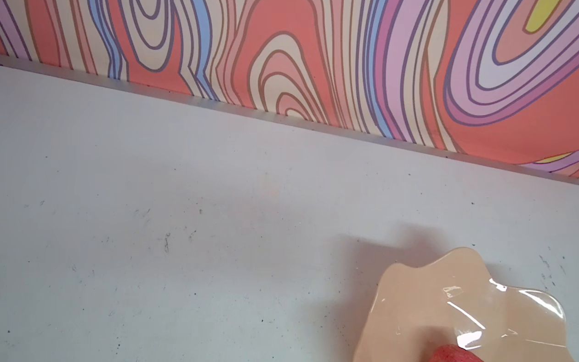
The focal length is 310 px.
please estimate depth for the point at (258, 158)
42.6 centimeters
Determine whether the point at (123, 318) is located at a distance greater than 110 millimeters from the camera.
yes
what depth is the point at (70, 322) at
27.0 centimeters
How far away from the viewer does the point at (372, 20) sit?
41.0 centimeters
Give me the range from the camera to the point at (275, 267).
33.9 centimeters
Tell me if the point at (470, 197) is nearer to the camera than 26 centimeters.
no
